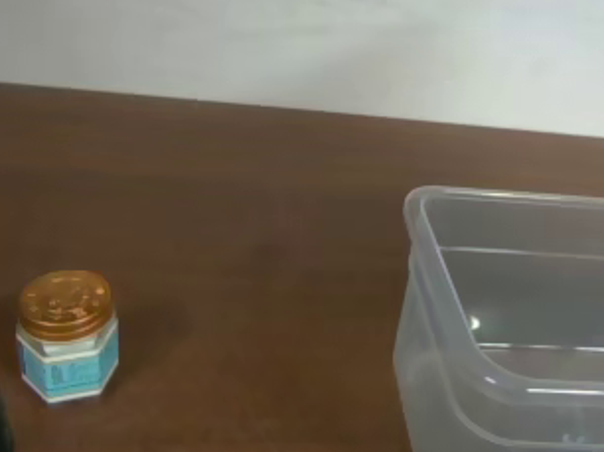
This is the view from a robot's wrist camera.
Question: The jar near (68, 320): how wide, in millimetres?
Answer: approx. 42 millimetres

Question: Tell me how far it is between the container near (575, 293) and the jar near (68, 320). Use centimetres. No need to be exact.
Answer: approx. 26 centimetres

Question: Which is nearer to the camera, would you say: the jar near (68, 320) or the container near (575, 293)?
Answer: the jar

